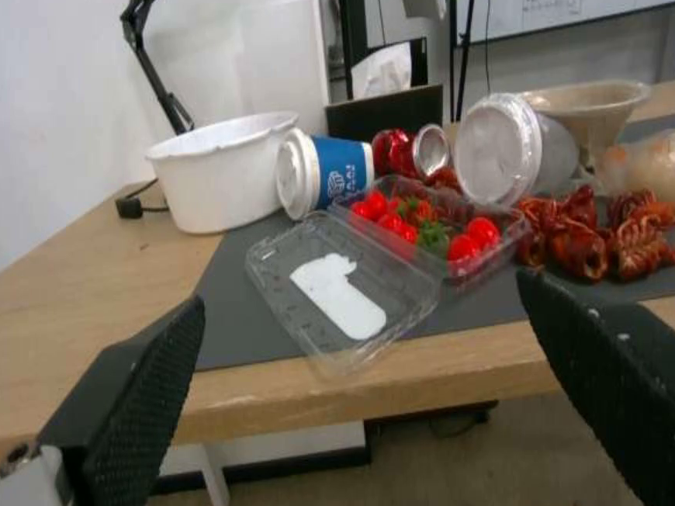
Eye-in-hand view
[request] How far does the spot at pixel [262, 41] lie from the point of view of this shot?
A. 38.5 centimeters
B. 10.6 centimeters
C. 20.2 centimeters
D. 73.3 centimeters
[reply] D. 73.3 centimeters
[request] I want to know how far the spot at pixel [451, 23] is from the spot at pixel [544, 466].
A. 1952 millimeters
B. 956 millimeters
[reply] A. 1952 millimeters
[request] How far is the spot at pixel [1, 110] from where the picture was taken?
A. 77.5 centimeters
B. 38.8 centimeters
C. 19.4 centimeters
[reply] A. 77.5 centimeters
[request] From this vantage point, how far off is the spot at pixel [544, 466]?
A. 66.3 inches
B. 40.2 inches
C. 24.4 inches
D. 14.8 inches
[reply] B. 40.2 inches
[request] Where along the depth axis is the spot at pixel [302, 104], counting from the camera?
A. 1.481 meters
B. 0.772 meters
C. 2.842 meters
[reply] B. 0.772 meters
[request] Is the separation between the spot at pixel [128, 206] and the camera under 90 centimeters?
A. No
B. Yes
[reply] B. Yes
